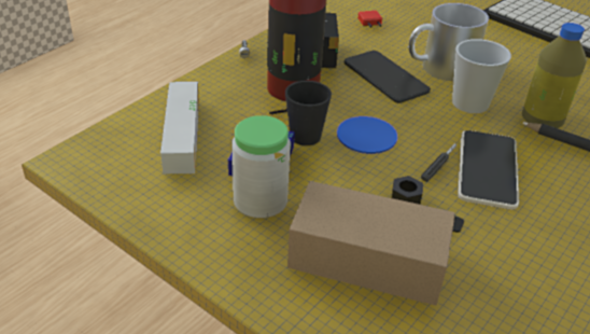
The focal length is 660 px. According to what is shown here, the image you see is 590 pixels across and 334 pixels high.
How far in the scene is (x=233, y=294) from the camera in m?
0.753

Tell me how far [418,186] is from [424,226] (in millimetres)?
130

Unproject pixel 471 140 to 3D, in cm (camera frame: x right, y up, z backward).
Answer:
(25.8, 3.9, -98.9)

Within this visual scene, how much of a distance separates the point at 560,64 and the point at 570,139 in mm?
112

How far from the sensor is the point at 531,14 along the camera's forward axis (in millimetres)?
1303

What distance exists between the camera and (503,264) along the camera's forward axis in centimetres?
81.1

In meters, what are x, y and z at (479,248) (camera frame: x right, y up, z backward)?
(0.227, -0.100, -0.830)

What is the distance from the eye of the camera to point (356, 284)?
77.2 cm

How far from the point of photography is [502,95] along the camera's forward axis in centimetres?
110.4

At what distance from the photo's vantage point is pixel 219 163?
36.87 inches

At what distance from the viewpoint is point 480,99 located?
104.0 cm

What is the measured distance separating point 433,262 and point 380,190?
0.665 feet

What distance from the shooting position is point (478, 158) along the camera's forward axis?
956 millimetres

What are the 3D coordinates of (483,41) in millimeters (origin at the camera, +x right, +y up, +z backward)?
(295, 197, -1052)

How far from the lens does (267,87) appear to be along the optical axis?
1086 millimetres
